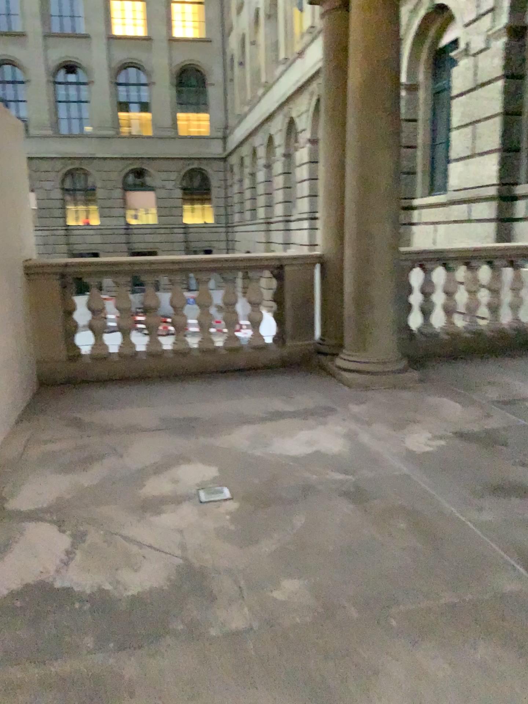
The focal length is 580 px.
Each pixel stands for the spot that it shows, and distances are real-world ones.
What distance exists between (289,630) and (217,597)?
0.29 metres

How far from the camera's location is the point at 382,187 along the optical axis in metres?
4.25

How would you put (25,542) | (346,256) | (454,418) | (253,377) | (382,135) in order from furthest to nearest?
(253,377) → (346,256) → (382,135) → (454,418) → (25,542)

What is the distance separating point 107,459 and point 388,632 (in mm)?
1907

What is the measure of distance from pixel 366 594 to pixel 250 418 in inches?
78.6

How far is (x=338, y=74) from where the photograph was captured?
4758mm

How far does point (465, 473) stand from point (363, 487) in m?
0.54

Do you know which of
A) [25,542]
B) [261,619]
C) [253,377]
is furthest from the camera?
[253,377]

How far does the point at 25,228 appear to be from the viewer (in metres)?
4.35

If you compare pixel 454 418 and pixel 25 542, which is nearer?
pixel 25 542

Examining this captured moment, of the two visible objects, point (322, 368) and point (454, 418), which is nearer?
point (454, 418)

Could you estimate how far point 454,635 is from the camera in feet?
5.70

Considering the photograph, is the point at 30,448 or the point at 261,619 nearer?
the point at 261,619

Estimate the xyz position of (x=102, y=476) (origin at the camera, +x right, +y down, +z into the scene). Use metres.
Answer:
(-0.82, 0.67, 2.97)

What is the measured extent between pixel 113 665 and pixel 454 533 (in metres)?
1.37

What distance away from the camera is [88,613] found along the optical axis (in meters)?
1.87

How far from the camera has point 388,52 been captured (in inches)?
160

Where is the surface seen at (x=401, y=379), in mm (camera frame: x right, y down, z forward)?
(1088, 277, 4582)

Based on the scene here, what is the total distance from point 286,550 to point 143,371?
2.92 m

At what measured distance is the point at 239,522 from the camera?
2.44 meters

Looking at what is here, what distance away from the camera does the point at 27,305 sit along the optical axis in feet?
14.4

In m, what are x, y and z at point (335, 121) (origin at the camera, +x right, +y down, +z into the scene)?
(0.60, -1.83, 4.79)

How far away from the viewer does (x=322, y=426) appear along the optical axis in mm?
3658
